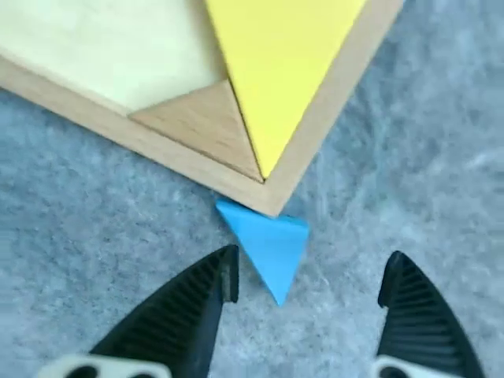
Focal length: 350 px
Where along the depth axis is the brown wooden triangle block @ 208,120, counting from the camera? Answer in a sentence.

It's roughly 11.0cm from the lens.

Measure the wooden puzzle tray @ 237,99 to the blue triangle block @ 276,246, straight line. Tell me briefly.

Somewhere around 5.3cm.

